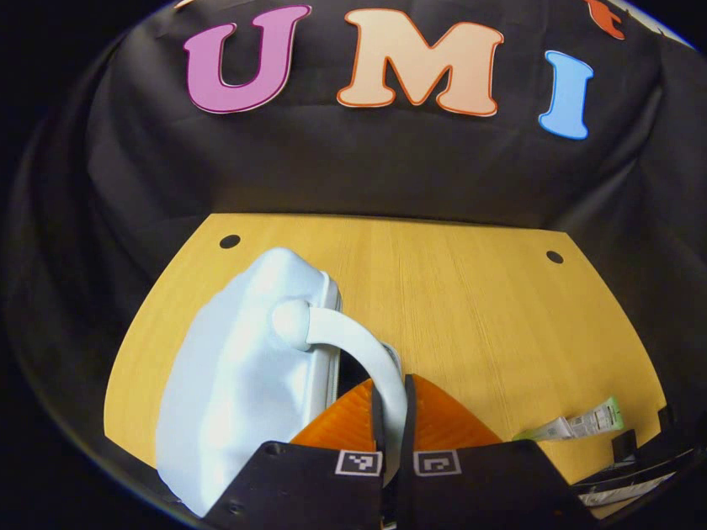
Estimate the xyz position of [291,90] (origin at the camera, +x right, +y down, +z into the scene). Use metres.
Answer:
(-0.143, -0.394, 0.426)

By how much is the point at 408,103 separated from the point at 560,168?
1.410ft

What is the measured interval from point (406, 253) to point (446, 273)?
0.100m

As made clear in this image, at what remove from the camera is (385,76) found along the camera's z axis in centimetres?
40.0

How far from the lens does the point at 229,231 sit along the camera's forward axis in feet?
2.095

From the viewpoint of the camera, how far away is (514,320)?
1.336 feet

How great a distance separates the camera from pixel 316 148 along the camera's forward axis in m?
0.530

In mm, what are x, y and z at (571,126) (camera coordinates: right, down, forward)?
(507, -395, 407)

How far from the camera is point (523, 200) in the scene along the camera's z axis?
582 mm

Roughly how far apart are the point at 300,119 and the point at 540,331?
66.3cm

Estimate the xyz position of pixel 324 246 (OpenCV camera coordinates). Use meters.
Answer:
(-0.064, -0.047, 0.587)

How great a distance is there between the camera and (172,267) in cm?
53.2

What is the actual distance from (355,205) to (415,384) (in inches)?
22.46

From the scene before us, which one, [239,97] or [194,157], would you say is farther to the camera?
[194,157]

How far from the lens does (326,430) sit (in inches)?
3.47

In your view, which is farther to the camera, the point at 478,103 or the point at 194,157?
the point at 194,157

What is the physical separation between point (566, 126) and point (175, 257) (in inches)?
39.96

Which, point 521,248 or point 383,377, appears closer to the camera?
point 383,377

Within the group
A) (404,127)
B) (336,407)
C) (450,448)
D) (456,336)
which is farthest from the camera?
(404,127)

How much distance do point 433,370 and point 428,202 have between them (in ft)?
1.464

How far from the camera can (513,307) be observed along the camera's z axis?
43.2 centimetres

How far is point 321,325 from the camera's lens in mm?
134

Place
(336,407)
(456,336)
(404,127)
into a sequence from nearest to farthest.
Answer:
(336,407)
(456,336)
(404,127)
